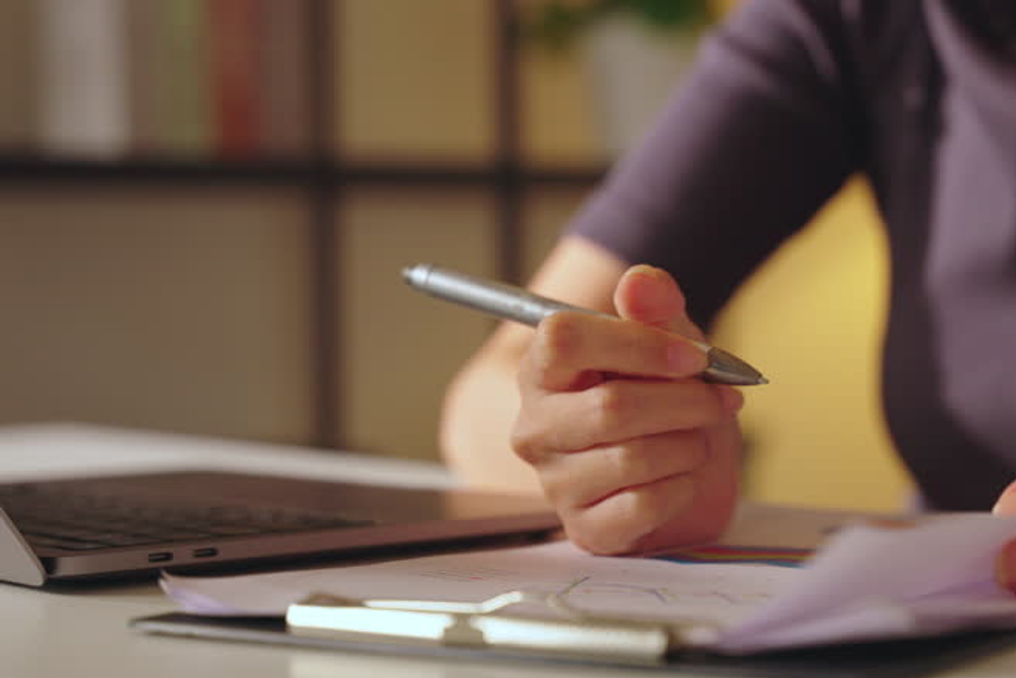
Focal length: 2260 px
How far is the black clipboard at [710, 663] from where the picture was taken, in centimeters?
63.1
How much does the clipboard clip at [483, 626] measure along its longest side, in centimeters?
11.3
